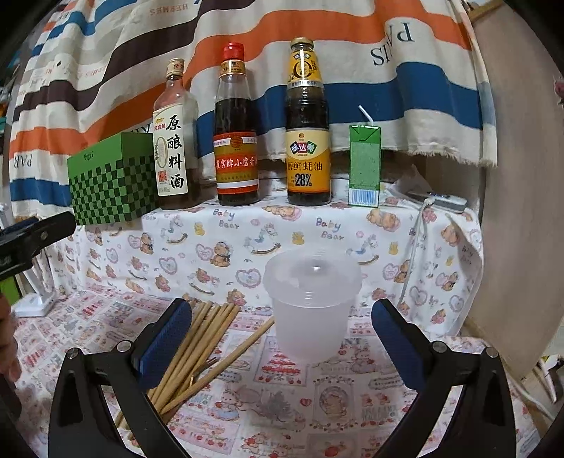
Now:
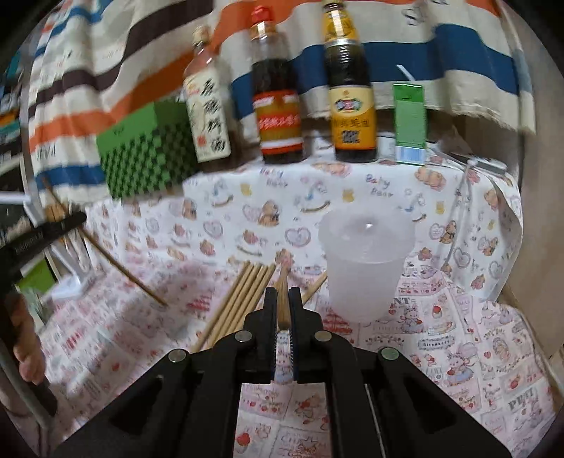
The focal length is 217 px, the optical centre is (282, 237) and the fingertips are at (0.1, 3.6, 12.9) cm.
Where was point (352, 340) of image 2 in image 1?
[299, 381]
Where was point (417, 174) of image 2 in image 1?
[370, 216]
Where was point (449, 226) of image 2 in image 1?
[404, 265]
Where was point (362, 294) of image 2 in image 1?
[306, 337]
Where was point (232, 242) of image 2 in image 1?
[186, 279]
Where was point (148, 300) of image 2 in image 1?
[104, 329]
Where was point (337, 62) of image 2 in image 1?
[296, 104]
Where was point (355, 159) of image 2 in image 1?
[307, 201]
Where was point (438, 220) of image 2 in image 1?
[392, 260]
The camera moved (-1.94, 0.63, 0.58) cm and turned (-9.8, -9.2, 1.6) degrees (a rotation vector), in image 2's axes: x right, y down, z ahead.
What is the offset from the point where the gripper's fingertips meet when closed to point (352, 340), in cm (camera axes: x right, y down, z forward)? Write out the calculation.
Match in image 1: (299, 381)
Lens distortion: too large to triangulate
Depth ≈ 19.4 cm
Right of the camera ≈ 7.2 cm
Down from the camera ≈ 10.5 cm
Offset = (right, down, depth) - fingertips = (7.2, 10.5, 19.4) - (0.1, 3.6, 12.9) = (7.1, 6.9, 6.5) cm
Is that point where the fingertips would close? no
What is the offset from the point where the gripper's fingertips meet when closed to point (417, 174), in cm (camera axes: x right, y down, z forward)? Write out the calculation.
Match in image 1: (370, 216)
Lens distortion: too large to triangulate
Depth ≈ 22.0 cm
Right of the camera ≈ 16.7 cm
Down from the camera ≈ -7.8 cm
Offset = (right, down, depth) - fingertips = (16.7, -7.8, 22.0) - (0.1, 3.6, 12.9) = (16.6, -11.4, 9.1) cm
Is that point where the fingertips would close? no
